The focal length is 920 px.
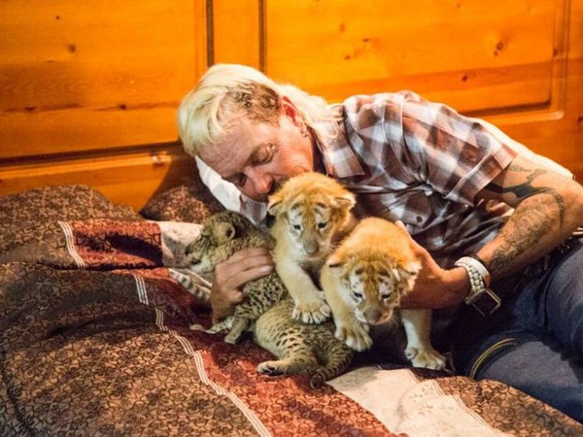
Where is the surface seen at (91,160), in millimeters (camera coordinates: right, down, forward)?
(-654, -190, 3032)

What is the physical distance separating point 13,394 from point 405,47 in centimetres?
198

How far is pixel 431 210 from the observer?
2247 mm

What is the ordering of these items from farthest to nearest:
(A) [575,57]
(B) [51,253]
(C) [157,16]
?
1. (A) [575,57]
2. (C) [157,16]
3. (B) [51,253]

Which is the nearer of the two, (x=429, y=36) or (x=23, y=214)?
(x=23, y=214)

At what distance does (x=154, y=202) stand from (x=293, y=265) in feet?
3.05

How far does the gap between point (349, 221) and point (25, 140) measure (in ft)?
4.12

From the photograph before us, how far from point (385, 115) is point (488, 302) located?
1.68 feet

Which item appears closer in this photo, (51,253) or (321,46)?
(51,253)

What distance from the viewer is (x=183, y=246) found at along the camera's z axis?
105 inches

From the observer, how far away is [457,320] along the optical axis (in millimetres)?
2230

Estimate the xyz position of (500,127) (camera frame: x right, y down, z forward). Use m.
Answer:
(0.82, -0.36, 3.57)

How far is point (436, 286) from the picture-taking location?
2022mm

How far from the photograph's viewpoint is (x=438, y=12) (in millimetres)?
3395

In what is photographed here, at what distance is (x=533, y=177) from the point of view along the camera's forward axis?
2.16 m

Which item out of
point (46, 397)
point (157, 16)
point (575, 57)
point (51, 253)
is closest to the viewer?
point (46, 397)

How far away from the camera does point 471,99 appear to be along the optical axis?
11.5 feet

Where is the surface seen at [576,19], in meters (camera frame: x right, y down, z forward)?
(1.13, -0.79, 3.61)

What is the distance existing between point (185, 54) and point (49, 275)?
3.42 ft

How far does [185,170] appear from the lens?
3143mm

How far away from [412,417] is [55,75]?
1696 mm

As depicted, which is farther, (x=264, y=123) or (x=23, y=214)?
(x=23, y=214)

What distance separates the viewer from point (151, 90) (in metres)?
3.03
